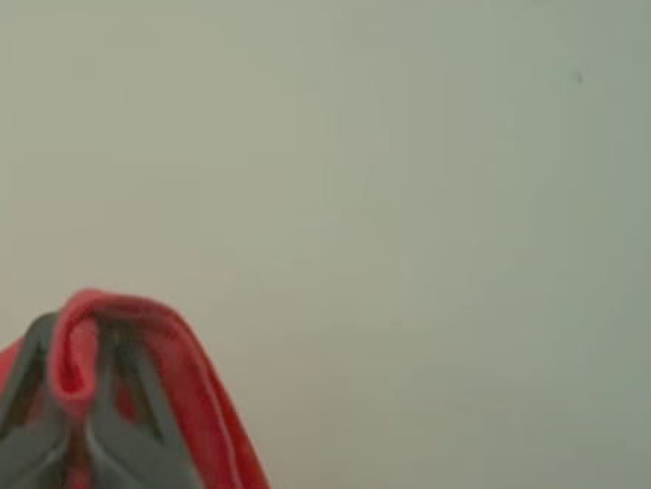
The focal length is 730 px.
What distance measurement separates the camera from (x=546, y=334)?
219mm

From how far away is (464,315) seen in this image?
0.710ft

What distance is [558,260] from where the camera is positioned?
21.8 centimetres

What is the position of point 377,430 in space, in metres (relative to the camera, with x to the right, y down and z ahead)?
(0.014, 0.054, 0.218)

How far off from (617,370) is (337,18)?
13.1cm

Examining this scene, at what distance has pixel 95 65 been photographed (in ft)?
0.782

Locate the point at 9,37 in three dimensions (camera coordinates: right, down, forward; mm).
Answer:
(-106, -73, 236)

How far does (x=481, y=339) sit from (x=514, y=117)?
6.5 cm

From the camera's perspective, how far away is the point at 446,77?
9.52 inches

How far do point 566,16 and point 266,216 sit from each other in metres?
0.103

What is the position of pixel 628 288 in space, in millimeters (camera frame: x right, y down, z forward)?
(77, 13, 220)

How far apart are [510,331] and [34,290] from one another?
5.77 inches

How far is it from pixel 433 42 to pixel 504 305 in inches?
3.30

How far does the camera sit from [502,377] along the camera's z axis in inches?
8.66

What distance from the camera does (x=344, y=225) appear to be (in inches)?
8.81

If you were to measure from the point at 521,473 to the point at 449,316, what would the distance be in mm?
53

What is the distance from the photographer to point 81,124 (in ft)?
0.783

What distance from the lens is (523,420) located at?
8.80 inches
